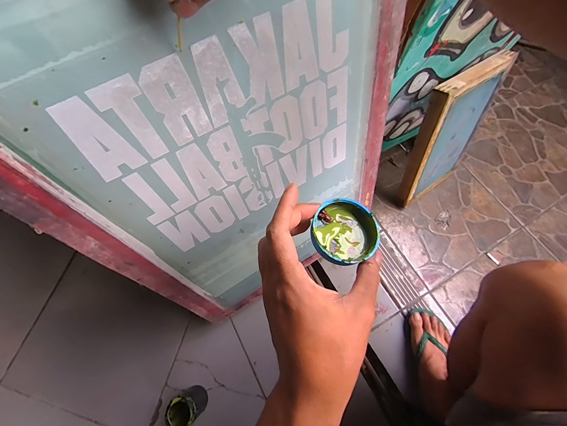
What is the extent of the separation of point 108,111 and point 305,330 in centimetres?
23.8

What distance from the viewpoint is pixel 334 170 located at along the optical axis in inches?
17.24

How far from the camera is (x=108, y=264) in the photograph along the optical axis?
1.058 feet

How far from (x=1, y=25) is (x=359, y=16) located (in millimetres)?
300

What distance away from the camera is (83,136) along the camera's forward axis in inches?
8.60

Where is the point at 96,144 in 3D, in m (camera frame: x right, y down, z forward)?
(-0.170, -0.062, 0.227)

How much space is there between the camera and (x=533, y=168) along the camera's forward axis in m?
0.87

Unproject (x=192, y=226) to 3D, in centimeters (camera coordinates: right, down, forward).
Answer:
(-12.9, 1.9, 35.5)

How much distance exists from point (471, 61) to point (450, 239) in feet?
1.52

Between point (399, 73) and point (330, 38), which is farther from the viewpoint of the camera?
point (399, 73)

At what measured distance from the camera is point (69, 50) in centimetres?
17.9

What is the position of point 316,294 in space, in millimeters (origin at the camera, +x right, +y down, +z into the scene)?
(23, 56, 172)

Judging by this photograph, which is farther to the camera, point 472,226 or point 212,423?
point 472,226

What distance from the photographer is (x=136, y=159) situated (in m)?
0.25

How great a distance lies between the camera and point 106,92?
206mm

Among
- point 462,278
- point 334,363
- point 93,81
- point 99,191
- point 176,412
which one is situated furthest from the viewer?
point 462,278

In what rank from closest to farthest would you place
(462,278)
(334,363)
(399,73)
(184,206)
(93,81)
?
(334,363), (93,81), (184,206), (399,73), (462,278)

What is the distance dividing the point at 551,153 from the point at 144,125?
1293 millimetres

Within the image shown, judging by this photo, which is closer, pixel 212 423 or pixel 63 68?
pixel 63 68

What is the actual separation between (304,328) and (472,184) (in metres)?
0.92

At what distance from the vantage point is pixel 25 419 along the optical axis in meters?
0.64

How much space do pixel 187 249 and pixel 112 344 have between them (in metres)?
0.95

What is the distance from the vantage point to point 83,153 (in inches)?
8.91
